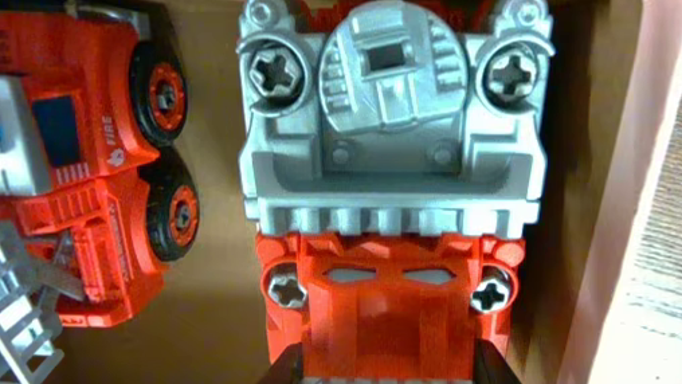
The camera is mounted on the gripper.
<question>Along the viewing direction, how far away is the spot at [489, 214]? Roughly is fine.</question>
<answer>8 cm</answer>
<question>The red-and-grey plastic toy machine @ [390, 169] closer than 13 cm to the lens?</question>
<answer>yes</answer>
<question>So which is further, the spot at [14, 144] or the spot at [198, 3]?</question>
<answer>the spot at [198, 3]</answer>
<question>Pick the farther one: the spot at [67, 313] or the spot at [198, 301].</question>
<answer>the spot at [198, 301]</answer>
<question>What's the distance to the spot at [70, 109] from the camera position? Roughly is fine.</question>
<answer>13 cm</answer>
<question>In this photo, does the spot at [322, 102] lie less than 11 cm from the point the shot was taken from?</question>
<answer>yes</answer>
<question>how far the spot at [322, 102] from the red-and-grey plastic toy machine @ [390, 169]
Roughly is fine.</question>
<answer>2 cm</answer>
